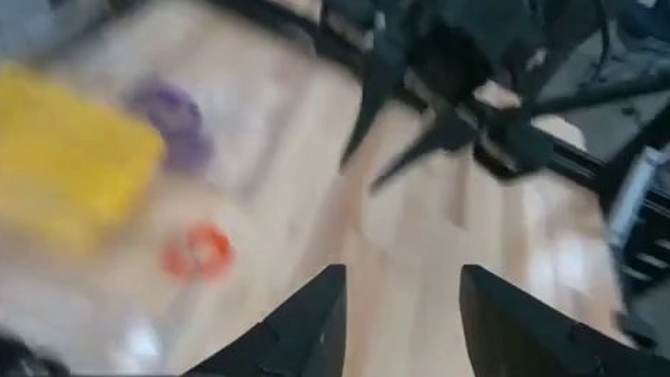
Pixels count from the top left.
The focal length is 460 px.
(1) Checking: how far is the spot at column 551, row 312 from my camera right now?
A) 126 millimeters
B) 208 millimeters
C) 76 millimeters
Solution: C
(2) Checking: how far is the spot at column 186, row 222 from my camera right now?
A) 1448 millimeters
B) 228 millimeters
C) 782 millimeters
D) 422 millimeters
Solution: D
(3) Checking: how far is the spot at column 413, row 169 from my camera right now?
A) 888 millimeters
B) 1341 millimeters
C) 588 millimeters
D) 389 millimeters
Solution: C
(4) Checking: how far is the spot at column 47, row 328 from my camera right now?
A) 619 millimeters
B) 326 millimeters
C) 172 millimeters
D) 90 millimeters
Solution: B
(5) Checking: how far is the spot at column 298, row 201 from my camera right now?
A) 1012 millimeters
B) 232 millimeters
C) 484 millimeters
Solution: C
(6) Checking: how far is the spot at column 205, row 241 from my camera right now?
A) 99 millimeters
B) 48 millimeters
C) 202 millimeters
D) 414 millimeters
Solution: D
